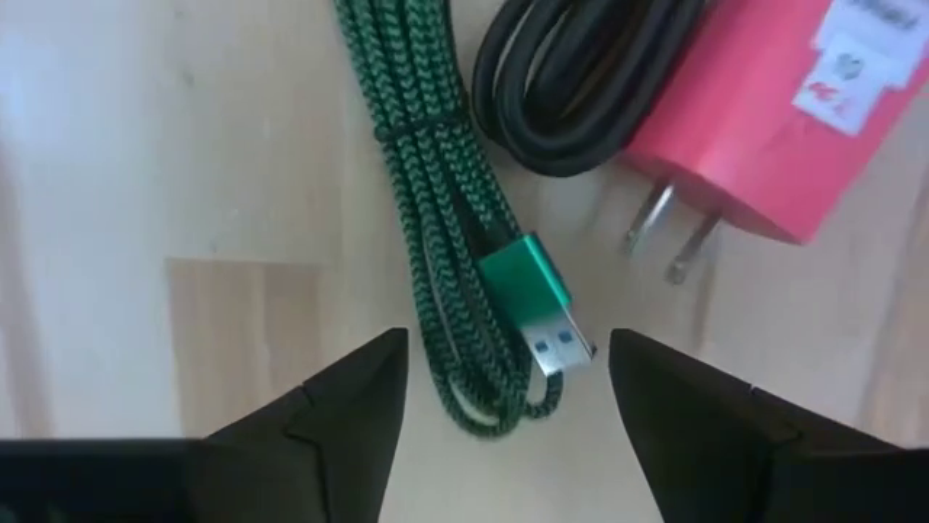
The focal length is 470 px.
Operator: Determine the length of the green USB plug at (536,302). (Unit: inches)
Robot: Estimated 1 inch.
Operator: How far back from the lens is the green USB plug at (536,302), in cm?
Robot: Maybe 10 centimetres.
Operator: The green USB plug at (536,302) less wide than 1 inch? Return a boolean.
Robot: true
